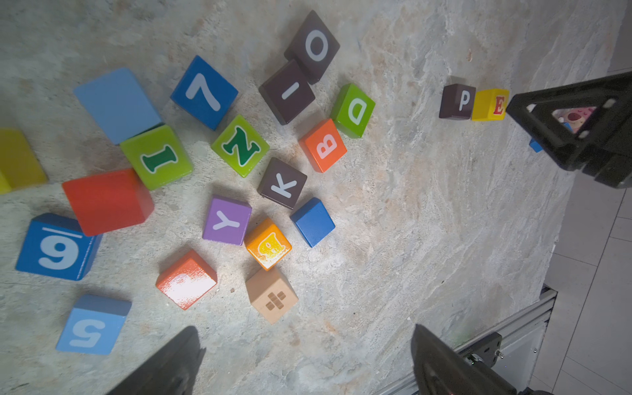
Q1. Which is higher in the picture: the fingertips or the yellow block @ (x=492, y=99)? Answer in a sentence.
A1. In the picture, the yellow block @ (x=492, y=99) appears higher than the fingertips.

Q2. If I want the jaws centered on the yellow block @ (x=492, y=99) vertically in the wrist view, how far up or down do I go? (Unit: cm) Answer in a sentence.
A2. Shift 7.8 cm up to line up.

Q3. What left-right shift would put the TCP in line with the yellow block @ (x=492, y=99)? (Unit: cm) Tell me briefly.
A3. 19.7 cm right, more or less.

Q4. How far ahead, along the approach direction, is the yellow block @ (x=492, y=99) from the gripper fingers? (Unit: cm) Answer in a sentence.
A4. It's 19.3 cm.

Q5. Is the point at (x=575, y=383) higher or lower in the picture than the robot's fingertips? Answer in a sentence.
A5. In the picture, the point at (x=575, y=383) appears lower than the robot's fingertips.

